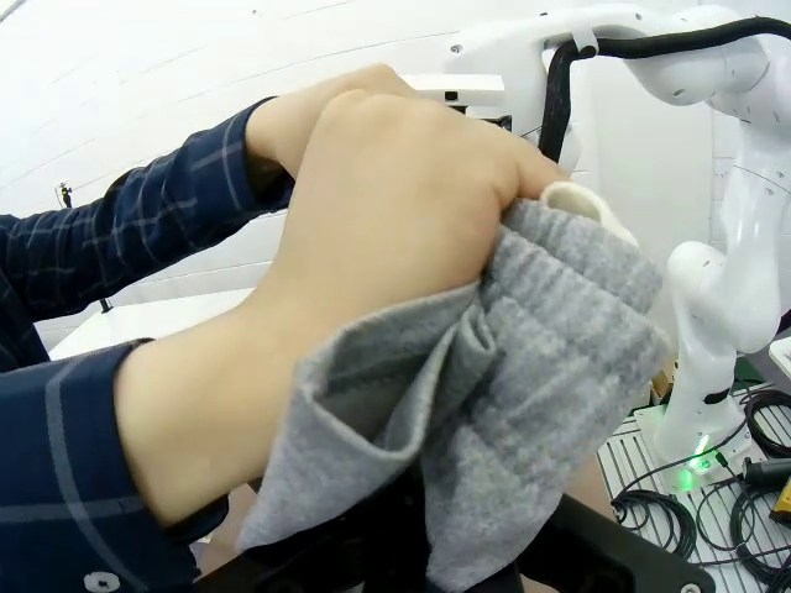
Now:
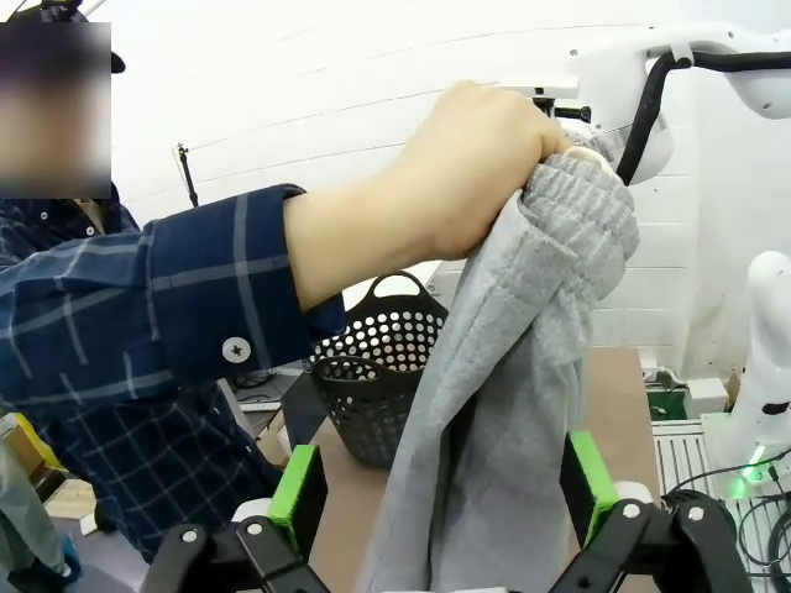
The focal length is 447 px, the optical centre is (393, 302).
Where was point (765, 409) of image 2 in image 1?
[707, 400]
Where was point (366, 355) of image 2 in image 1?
hidden
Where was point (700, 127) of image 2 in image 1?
[596, 122]
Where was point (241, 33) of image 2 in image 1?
[122, 63]
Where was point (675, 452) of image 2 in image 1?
[614, 454]
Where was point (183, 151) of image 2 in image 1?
[66, 191]
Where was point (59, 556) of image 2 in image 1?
out of view
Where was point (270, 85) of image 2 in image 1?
[151, 116]
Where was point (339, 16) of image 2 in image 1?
[220, 38]
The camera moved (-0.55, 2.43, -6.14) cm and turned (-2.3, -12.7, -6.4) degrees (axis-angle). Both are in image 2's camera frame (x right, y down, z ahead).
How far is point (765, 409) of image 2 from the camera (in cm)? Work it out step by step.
Same point in image 1: (707, 400)
Lens distortion: too large to triangulate
Depth ≈ 54.4 cm
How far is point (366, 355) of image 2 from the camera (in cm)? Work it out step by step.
Same point in image 1: hidden, so can't triangulate
Depth ≈ 77.6 cm
